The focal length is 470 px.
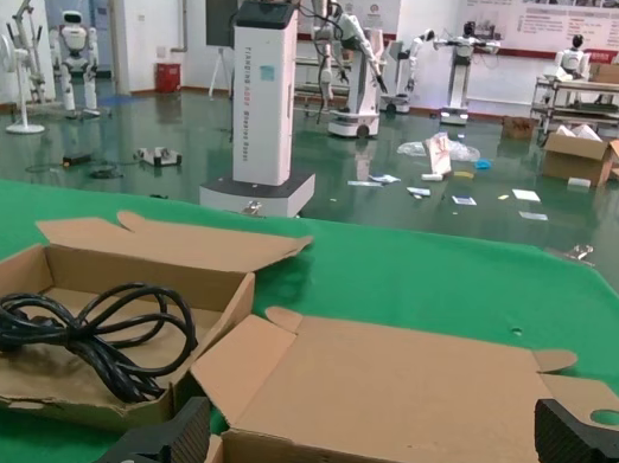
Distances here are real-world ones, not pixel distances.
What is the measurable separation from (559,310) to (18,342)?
57.1cm

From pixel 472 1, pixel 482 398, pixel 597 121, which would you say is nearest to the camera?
pixel 482 398

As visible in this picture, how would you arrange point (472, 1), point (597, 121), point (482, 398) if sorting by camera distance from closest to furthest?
point (482, 398)
point (597, 121)
point (472, 1)

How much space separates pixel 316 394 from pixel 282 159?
93.73 inches

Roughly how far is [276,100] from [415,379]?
2272mm

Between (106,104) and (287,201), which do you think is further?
(106,104)

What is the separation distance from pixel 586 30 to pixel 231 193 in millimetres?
5903

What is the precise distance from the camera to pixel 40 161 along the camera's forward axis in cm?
397.6

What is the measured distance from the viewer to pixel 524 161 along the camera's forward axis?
482.0 cm

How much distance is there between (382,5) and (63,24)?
404.6cm

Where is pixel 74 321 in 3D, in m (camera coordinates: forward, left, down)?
(0.415, 0.203, 0.078)

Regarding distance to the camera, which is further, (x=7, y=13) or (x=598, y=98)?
(x=598, y=98)

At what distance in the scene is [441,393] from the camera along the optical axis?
369 mm

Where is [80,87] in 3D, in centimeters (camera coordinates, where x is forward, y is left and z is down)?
(572.4, 278.2, -176.2)

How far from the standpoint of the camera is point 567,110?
219.48 inches

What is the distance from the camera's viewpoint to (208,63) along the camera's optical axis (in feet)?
23.449

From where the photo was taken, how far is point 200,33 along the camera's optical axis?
7.024m

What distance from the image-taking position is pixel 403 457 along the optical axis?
0.930ft

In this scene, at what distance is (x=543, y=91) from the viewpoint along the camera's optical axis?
6.206 m

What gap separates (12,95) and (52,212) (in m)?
5.480

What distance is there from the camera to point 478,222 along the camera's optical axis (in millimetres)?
3064

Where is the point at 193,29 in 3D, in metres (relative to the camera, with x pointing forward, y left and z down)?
(7.019, 1.744, -3.072)

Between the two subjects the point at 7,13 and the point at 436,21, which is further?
the point at 436,21
